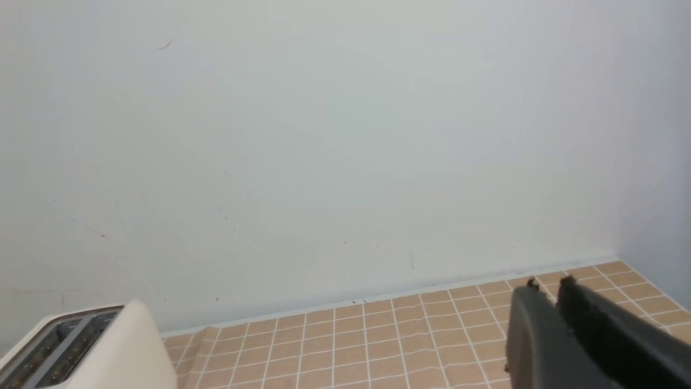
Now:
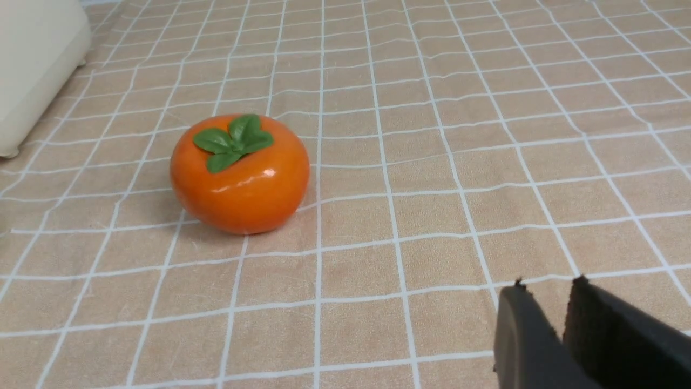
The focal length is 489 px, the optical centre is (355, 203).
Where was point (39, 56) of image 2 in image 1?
out of view
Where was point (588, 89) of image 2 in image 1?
out of view
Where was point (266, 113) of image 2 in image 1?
out of view
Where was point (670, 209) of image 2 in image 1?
out of view
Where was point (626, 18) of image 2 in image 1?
hidden
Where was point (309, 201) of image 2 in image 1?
out of view
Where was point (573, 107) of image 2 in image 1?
out of view
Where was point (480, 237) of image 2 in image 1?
out of view
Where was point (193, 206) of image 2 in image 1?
out of view
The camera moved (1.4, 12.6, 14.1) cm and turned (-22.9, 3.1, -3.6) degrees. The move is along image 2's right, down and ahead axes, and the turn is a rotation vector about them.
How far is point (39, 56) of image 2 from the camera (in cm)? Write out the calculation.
Match in image 1: out of view, so can't triangulate
Estimated depth ~ 44.0 cm
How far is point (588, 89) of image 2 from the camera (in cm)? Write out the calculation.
Match in image 1: out of view, so can't triangulate
Estimated depth ~ 40.5 cm
